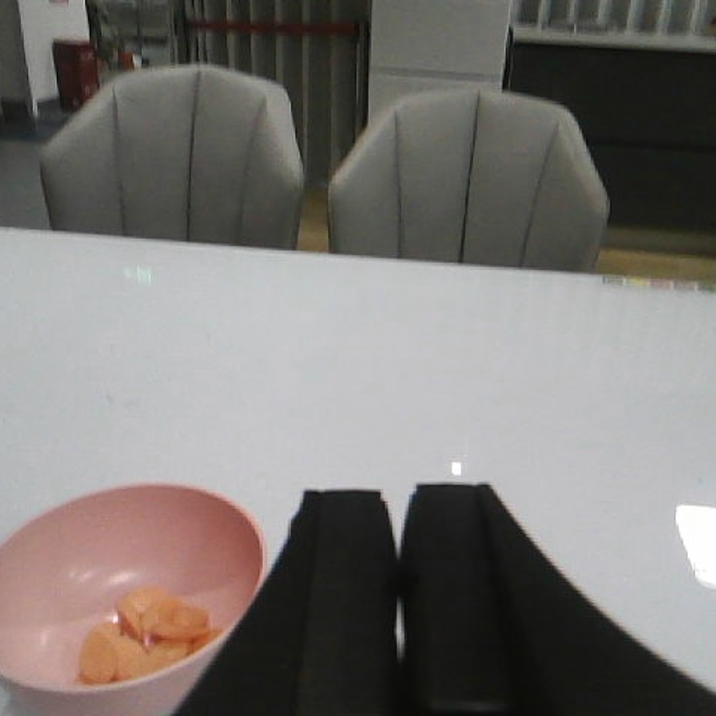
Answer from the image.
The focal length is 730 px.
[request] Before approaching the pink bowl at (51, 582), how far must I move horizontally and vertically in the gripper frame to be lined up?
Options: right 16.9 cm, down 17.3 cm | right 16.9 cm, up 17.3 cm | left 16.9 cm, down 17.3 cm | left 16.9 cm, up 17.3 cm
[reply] left 16.9 cm, down 17.3 cm
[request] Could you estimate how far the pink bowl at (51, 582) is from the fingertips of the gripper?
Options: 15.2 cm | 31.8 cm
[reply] 31.8 cm
